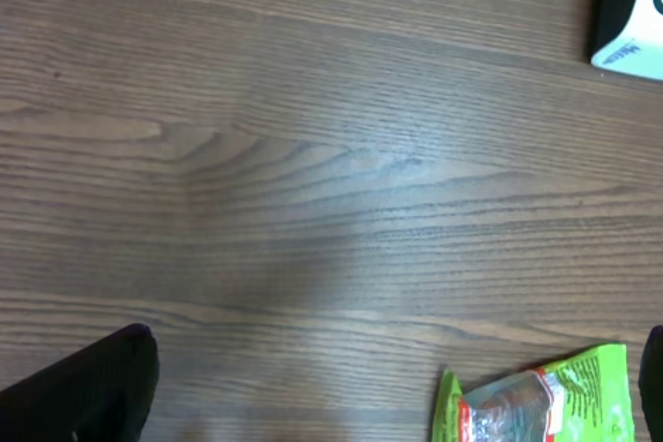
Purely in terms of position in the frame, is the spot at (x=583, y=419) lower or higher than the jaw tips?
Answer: The spot at (x=583, y=419) is lower in the frame.
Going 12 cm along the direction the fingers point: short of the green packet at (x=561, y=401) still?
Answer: Yep
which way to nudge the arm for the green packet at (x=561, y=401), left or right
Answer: For the green packet at (x=561, y=401), it's right.
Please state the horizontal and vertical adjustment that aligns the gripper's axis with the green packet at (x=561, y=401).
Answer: It's 13.0 cm to the right and 22.9 cm down in the gripper's frame.
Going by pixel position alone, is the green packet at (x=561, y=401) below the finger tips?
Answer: Yep.
